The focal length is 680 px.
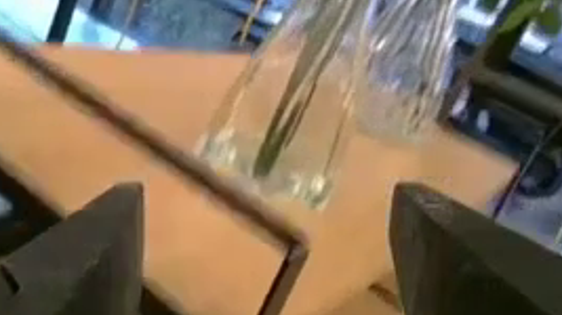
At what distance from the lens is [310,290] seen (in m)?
0.237

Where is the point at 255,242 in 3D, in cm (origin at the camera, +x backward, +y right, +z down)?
(-24.5, -1.0, 3.0)

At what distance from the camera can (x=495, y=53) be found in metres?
1.248

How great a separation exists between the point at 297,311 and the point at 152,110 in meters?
0.148

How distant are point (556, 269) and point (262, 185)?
202 mm

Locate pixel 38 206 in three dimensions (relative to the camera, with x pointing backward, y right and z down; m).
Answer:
(-0.208, -0.076, 0.016)

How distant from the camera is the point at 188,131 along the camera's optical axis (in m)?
0.325

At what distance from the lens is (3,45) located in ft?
0.736

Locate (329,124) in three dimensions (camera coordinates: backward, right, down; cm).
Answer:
(-28.7, 1.9, -1.4)

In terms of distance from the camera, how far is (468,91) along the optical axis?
3.976ft

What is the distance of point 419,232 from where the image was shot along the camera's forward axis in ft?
0.321

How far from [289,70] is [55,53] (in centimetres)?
13.3

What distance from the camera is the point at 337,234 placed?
0.291 metres

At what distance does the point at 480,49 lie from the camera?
1261 millimetres

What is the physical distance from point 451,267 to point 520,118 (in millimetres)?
1129

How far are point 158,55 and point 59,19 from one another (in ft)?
10.248

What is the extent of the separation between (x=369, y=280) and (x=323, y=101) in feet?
0.235

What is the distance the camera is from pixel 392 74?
1.467 ft
